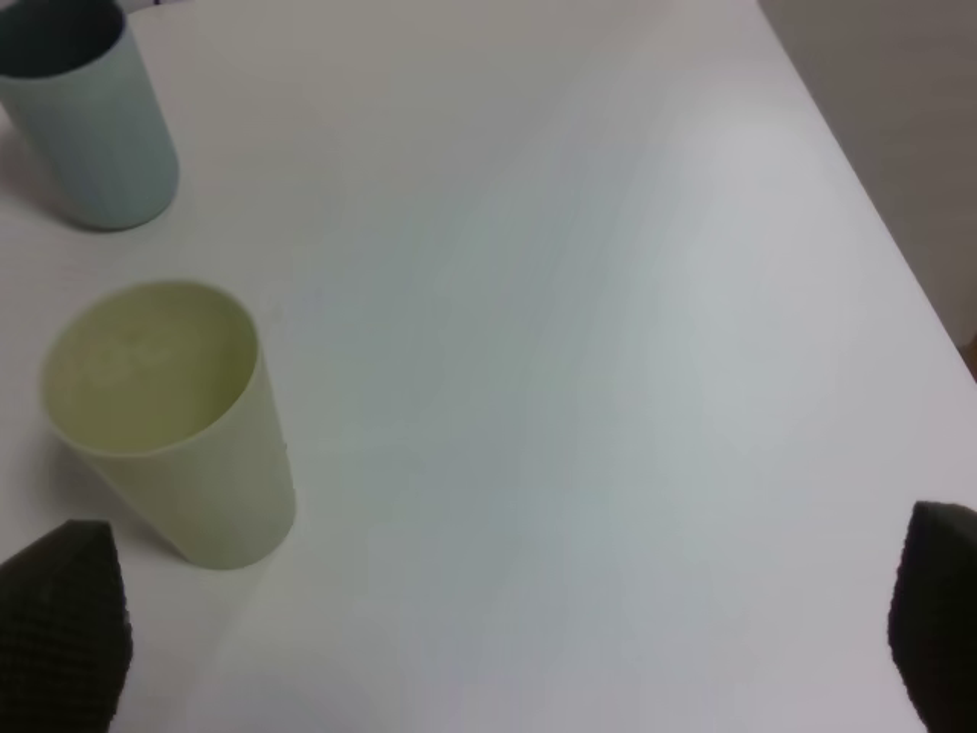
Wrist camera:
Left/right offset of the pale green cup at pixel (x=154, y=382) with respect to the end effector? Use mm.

left 127 millimeters

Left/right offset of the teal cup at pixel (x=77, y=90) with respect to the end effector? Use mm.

left 179 millimeters

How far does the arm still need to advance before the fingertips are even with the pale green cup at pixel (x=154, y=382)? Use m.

0.239 meters

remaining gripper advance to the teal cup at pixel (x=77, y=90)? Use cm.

34.5 centimeters

